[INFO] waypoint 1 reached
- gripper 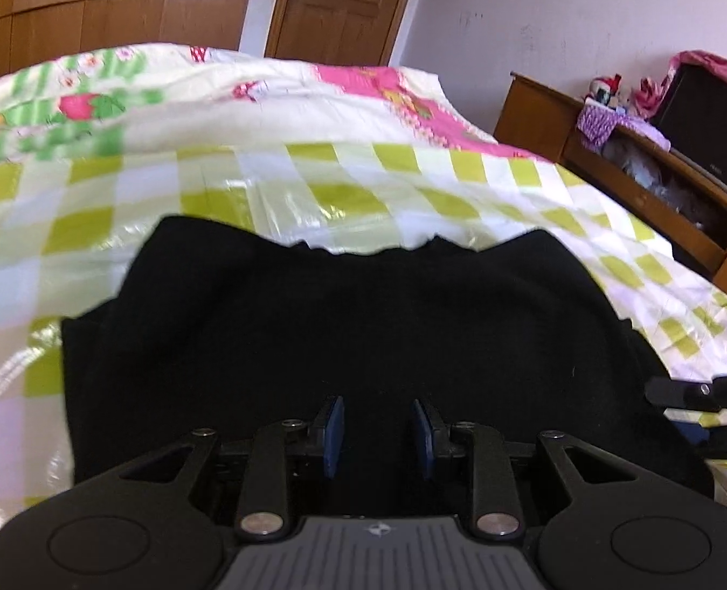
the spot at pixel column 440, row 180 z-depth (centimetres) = 45
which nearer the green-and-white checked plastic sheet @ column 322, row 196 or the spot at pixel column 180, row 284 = spot at pixel column 180, row 284
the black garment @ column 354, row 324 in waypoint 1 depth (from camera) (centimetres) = 21
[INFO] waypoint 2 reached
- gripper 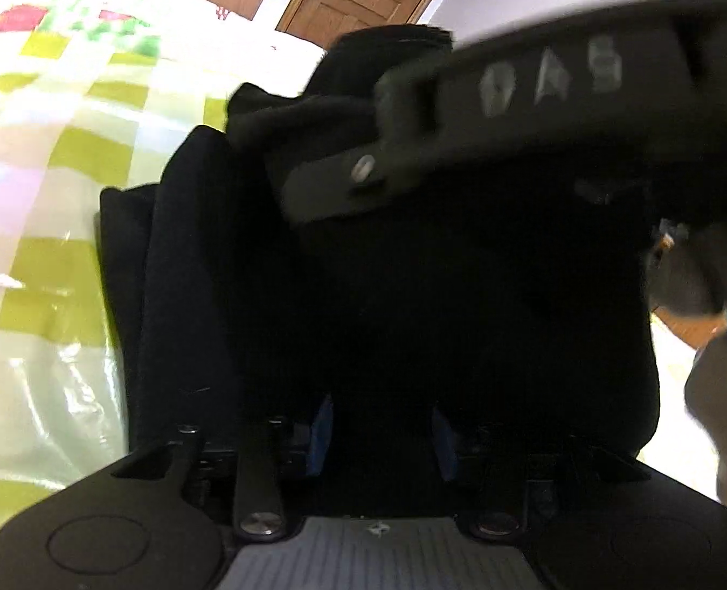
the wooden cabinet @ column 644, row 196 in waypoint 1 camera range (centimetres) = 88
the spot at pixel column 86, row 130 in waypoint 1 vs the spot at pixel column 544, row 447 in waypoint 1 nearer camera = spot at pixel column 544, row 447 in waypoint 1
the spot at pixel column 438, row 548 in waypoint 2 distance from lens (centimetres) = 5
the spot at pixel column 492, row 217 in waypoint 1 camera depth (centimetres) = 39
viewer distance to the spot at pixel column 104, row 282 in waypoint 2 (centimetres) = 14
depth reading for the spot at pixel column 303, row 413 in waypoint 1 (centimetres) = 16
